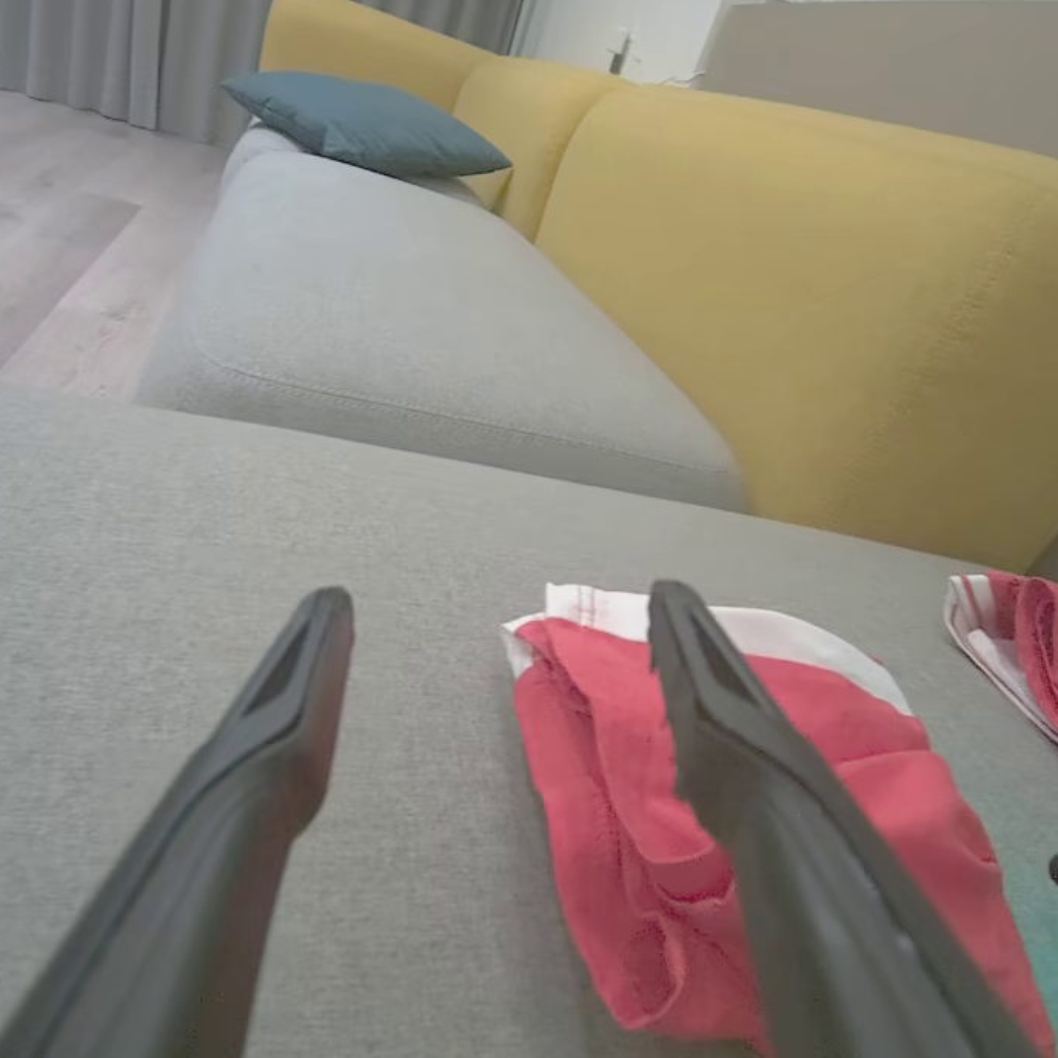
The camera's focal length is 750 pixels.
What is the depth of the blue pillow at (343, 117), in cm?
164.5
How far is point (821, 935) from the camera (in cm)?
6.0
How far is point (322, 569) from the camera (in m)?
0.31
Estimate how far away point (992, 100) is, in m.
0.96
